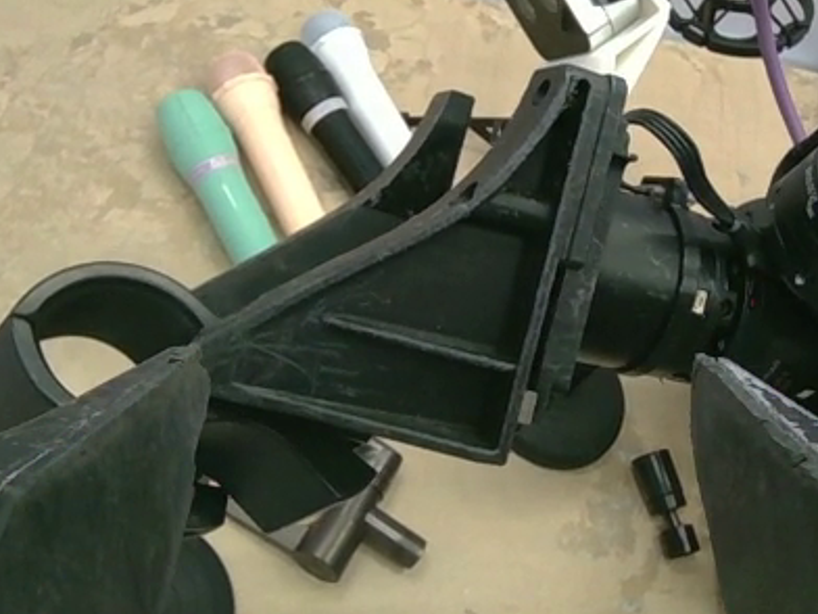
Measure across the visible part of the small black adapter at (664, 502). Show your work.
True size ~ 7.0 cm
Edges: (649, 454), (682, 555)
Size in pixels = sqrt((682 - 649)**2 + (555 - 454)**2) = 106 px
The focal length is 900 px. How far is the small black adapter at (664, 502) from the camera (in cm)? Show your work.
Depth = focal length * true size / size in pixels = 900 * 7.0 / 106 = 59.4 cm
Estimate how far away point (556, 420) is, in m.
0.622
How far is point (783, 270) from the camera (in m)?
0.265
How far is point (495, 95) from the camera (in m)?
0.806
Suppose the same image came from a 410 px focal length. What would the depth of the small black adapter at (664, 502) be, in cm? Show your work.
Depth = focal length * true size / size in pixels = 410 * 7.0 / 106 = 27.1 cm
